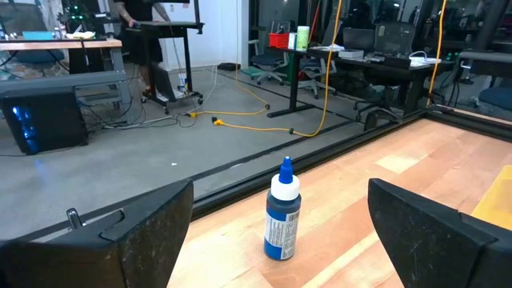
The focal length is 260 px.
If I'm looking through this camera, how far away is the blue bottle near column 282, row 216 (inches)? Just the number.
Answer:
9.8
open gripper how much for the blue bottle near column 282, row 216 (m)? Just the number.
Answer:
0.032
